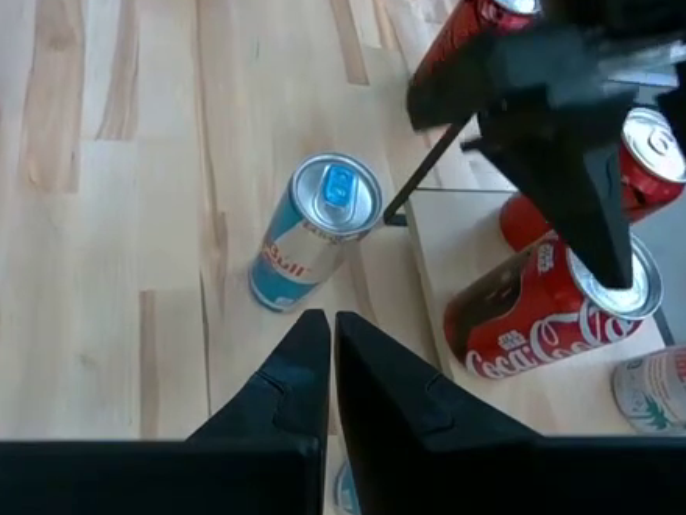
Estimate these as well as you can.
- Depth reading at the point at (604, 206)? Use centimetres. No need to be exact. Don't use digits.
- nineteen centimetres
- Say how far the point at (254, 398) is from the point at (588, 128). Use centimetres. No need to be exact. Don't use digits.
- fifteen centimetres
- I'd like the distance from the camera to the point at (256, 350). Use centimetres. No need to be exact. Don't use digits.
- thirty-six centimetres
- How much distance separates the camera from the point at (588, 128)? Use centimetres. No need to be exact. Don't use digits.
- seventeen centimetres
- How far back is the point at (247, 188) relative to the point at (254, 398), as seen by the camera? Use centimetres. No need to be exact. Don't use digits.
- thirty-four centimetres
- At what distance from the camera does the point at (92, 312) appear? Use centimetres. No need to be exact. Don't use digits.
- thirty-three centimetres
